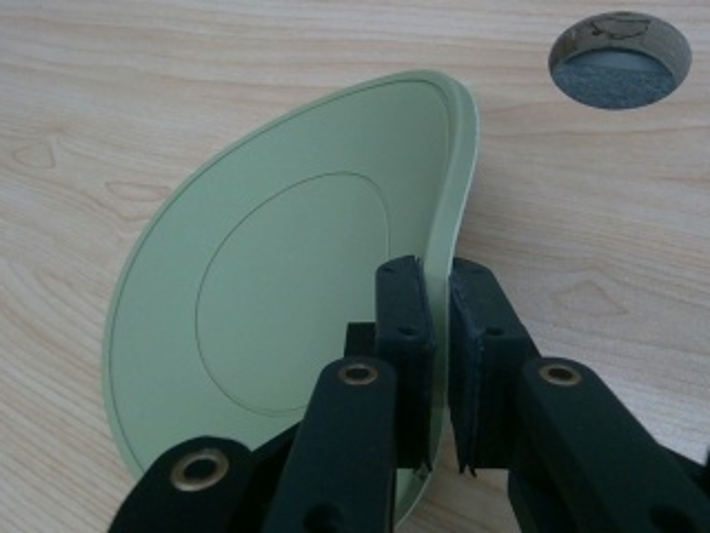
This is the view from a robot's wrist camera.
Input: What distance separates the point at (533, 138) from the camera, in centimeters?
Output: 17.3 centimeters
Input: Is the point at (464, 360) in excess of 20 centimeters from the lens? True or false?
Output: false
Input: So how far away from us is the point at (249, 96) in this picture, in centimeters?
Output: 22.3 centimeters
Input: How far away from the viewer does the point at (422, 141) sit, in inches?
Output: 6.6 inches
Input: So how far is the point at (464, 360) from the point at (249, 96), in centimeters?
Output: 18.2 centimeters
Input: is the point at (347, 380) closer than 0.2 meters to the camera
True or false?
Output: true
